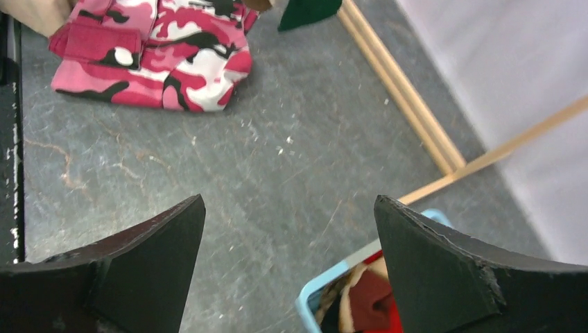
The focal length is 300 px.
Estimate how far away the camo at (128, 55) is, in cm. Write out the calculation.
True size ≈ 27.3 cm
Endpoints: (59, 55), (250, 55)
Size in the image = 250 - 59 = 191 px
Distance = focal length * true size / size in the image = 300 * 27.3 / 191 = 42.9 cm
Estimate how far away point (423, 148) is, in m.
0.517
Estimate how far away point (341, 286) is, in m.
0.359
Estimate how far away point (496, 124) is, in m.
0.547
